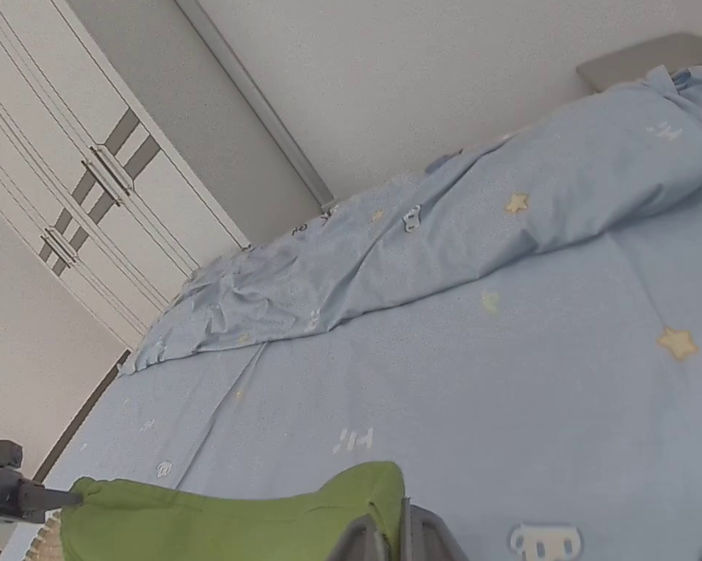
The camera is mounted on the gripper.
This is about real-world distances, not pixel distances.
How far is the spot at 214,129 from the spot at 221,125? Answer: Around 0.05 m
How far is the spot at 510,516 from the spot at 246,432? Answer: Around 0.40 m
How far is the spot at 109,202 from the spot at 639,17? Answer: Around 2.09 m
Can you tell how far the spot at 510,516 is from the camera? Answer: Around 0.23 m
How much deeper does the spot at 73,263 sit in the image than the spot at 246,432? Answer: Around 1.35 m
